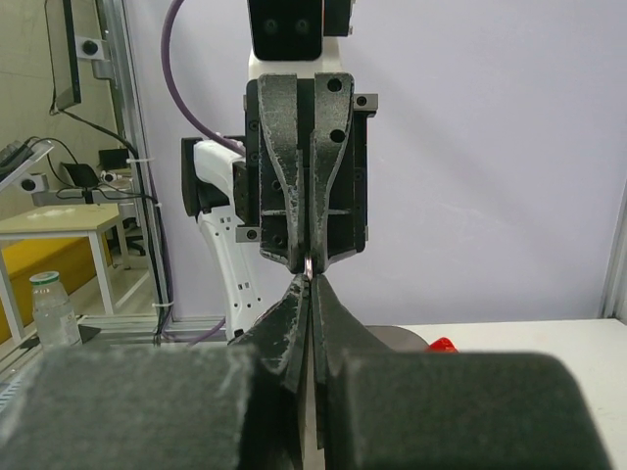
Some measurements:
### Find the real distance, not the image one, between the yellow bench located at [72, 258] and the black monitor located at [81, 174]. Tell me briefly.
Best guess: 956 millimetres.

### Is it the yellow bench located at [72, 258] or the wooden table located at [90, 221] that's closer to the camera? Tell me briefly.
The closer one is the wooden table.

